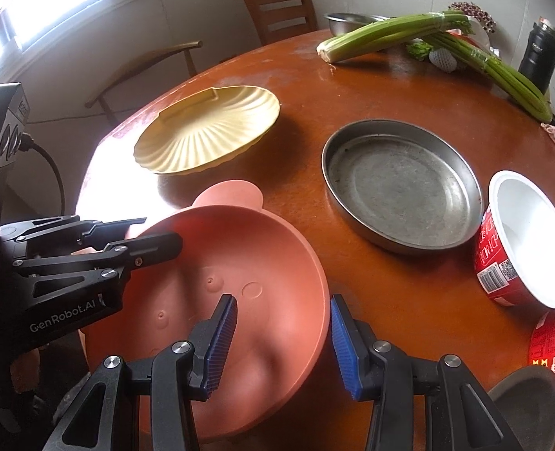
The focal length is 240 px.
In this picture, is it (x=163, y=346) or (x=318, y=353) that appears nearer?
(x=318, y=353)

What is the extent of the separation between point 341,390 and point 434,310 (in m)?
0.080

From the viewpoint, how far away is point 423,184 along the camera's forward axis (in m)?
0.181

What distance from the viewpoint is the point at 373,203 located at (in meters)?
0.176

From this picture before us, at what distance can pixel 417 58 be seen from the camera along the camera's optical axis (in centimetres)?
36.5

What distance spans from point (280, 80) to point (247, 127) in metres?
0.139

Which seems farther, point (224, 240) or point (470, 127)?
point (470, 127)

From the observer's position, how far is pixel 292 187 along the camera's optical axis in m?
0.192

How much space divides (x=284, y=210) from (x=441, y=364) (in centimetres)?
14.4

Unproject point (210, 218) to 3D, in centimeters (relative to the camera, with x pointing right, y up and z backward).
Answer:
(-4.3, 0.5, -15.1)

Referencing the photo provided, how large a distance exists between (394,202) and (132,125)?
0.358 m

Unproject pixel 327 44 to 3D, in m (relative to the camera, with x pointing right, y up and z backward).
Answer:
(0.078, 0.298, -0.307)

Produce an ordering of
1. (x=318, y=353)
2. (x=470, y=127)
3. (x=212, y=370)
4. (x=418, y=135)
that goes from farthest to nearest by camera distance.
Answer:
(x=470, y=127) > (x=418, y=135) > (x=318, y=353) > (x=212, y=370)

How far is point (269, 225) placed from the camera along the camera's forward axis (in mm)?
142

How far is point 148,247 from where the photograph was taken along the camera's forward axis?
0.428 feet

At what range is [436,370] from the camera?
60 mm

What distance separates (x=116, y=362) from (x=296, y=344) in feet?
0.297

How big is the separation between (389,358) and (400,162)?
0.183m

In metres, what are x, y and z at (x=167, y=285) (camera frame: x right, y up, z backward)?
(-0.074, -0.040, -0.147)

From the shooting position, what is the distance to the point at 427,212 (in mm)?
166

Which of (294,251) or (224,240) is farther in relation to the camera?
(224,240)

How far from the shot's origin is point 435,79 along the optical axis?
12.32 inches

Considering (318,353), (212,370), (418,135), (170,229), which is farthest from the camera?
(418,135)
